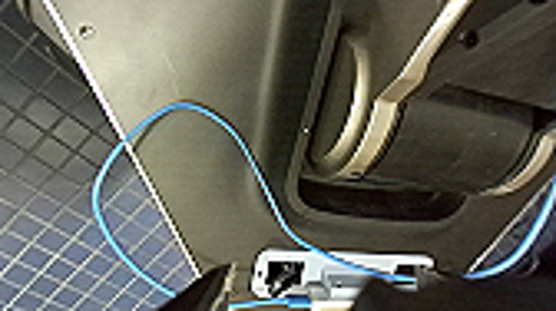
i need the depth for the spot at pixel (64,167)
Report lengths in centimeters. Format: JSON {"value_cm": 55.1}
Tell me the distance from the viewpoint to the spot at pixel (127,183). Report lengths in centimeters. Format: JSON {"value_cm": 58.8}
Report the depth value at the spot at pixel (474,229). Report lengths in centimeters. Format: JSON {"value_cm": 37.8}
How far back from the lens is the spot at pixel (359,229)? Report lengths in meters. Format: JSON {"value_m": 0.330}
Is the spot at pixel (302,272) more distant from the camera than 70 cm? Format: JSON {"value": false}
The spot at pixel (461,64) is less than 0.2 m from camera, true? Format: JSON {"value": true}
